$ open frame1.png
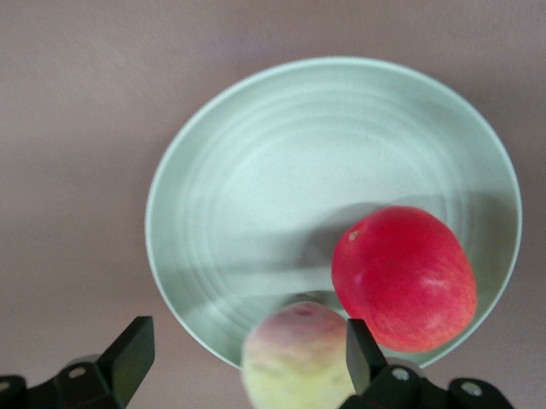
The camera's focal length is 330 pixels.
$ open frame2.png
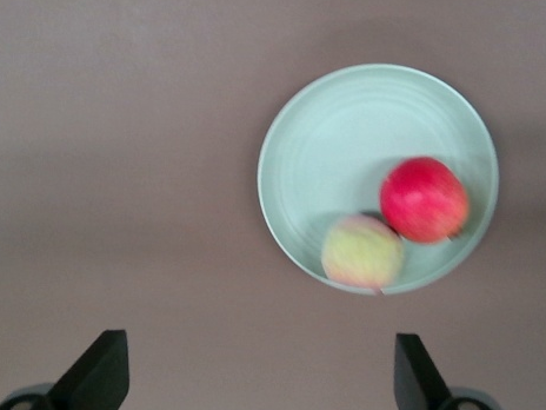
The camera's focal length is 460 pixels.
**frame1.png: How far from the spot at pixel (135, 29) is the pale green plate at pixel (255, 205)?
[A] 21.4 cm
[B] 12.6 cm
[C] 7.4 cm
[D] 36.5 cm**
[B] 12.6 cm

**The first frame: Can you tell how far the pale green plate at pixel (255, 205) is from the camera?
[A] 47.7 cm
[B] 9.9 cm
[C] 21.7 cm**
[C] 21.7 cm

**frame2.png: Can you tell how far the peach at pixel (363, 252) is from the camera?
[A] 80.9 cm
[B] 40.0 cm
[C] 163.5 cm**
[B] 40.0 cm

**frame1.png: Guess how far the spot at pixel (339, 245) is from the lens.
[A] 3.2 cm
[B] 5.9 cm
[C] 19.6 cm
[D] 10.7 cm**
[C] 19.6 cm

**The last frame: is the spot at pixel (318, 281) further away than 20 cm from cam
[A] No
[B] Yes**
[B] Yes

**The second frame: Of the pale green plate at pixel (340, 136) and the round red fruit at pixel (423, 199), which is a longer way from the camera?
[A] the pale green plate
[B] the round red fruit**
[A] the pale green plate

